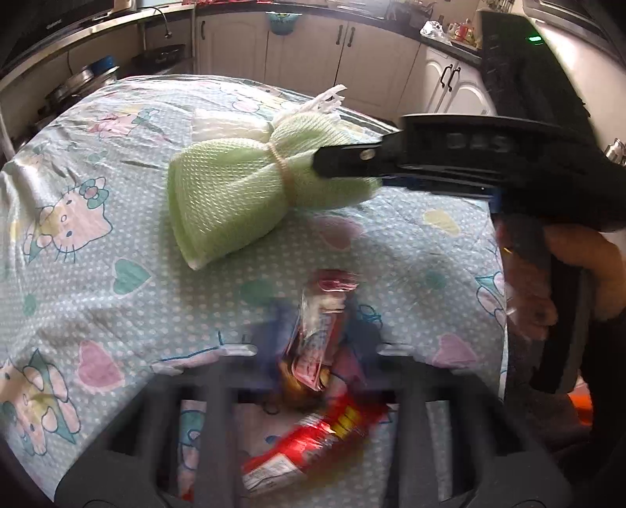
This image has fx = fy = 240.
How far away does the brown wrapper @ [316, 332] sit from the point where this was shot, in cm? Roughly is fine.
11 cm
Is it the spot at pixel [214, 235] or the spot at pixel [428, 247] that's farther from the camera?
the spot at pixel [428, 247]
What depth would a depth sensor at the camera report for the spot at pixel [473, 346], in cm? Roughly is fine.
12 cm
